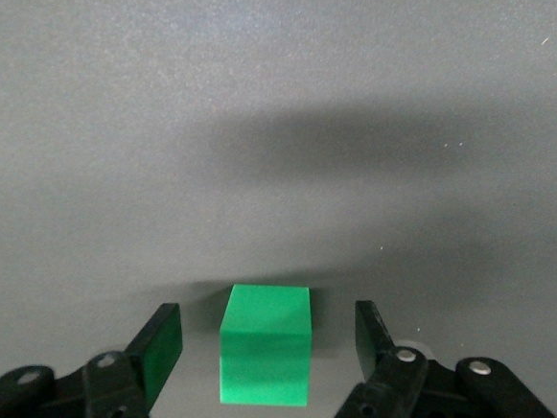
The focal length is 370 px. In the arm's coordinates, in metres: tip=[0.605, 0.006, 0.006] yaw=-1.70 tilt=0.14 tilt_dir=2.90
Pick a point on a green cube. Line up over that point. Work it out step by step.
Green cube: pixel (267, 358)
Going straight down, the gripper lands at: (269, 332)
Gap right in the image ≈ 0.001 m
Gap up in the image ≈ 0.004 m
Image right, in the arm's axes = (cos(yaw), sin(yaw)) = (cos(-1.70), sin(-1.70)) = (-0.129, -0.992)
Image up, in the arm's axes = (-sin(yaw), cos(yaw)) = (0.992, -0.129)
Move = gap right * image right + gap up * image up = 0.001 * (-0.129, -0.992) + 0.004 * (0.992, -0.129) = (0.004, -0.002) m
Goal = tip + move = (0.605, 0.006) + (0.004, -0.002) = (0.609, 0.004) m
Length of the move = sqrt(0.004^2 + (-0.002)^2) = 0.004 m
Lined up before the move (within 0.02 m)? 0.004 < 0.02, so yes
